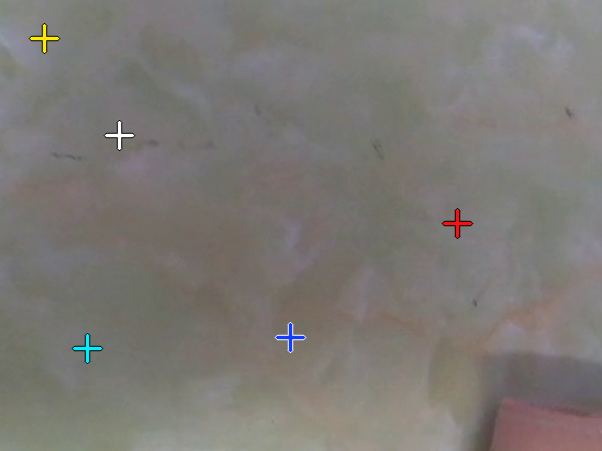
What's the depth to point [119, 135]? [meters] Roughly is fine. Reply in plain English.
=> 0.14 metres from the camera.
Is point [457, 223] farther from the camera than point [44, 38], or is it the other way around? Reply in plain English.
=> Point [457, 223] is the more distant one.
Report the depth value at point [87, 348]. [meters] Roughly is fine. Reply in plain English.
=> Estimated at 0.13 metres.
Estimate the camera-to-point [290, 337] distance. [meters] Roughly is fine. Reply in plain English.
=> The depth is 0.15 metres.
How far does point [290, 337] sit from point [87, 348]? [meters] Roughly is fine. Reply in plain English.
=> I'd say 0.04 metres.
